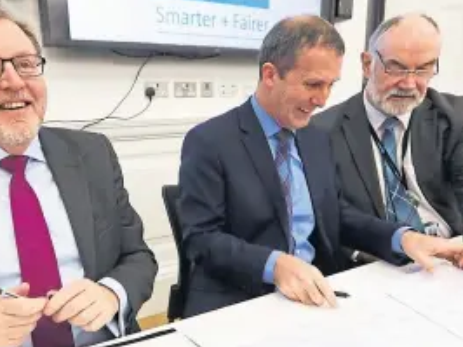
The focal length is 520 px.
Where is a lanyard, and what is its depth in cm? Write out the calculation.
Location: (389, 157)
Endpoints: (369, 124), (408, 189)
Size in pixels = sqrt((408 - 369)**2 + (189 - 124)**2) = 76 px
Physical size ~ 16.4 cm
Depth = focal length * physical size / size in pixels = 520 * 16.4 / 76 = 112.2 cm
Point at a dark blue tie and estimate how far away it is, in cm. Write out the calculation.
Location: (394, 183)
Endpoints: (385, 121), (406, 224)
Size in pixels = sqrt((406 - 385)**2 + (224 - 121)**2) = 105 px
Physical size ~ 22.6 cm
Depth = focal length * physical size / size in pixels = 520 * 22.6 / 105 = 111.9 cm
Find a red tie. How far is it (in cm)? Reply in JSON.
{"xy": [35, 257], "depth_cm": 78.9}
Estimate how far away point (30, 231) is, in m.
0.792
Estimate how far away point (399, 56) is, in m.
1.093
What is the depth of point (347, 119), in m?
1.158
